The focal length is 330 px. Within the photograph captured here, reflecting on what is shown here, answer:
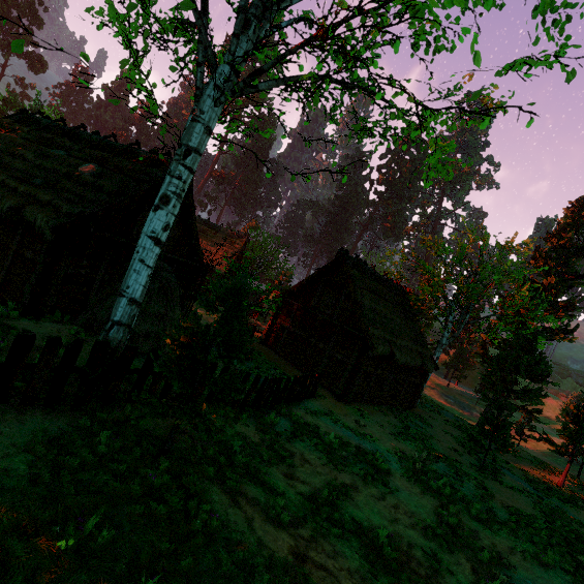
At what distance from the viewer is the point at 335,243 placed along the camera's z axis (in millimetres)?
68490

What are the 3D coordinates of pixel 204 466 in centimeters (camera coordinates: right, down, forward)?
(-170, 337, 637)

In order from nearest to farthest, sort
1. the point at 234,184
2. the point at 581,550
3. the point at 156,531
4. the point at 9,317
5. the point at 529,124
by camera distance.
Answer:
the point at 156,531
the point at 529,124
the point at 9,317
the point at 581,550
the point at 234,184

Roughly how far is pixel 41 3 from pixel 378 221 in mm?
74555

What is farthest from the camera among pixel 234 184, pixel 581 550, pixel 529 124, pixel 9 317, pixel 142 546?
pixel 234 184

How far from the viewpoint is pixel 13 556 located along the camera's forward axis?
3312mm

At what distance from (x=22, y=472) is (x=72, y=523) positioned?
1.26m

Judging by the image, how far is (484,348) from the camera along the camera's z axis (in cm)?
3270

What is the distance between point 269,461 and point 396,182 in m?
65.2

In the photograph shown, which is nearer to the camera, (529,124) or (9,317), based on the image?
(529,124)

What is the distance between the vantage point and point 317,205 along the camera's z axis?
7318 cm

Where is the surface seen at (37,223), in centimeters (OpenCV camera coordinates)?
(-877, -236, 1119)

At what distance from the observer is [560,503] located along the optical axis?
16.4m

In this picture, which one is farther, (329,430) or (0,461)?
(329,430)

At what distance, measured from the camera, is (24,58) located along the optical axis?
5565 centimetres

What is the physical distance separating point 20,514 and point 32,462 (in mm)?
1105

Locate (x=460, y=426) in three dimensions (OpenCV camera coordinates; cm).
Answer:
(1215, 968, 2422)

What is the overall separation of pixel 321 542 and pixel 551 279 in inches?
1300

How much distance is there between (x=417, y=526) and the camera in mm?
8991

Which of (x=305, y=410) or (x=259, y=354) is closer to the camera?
(x=305, y=410)

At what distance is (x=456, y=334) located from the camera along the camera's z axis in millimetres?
25428

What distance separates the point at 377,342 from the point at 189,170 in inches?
551

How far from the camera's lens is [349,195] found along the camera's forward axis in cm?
7114
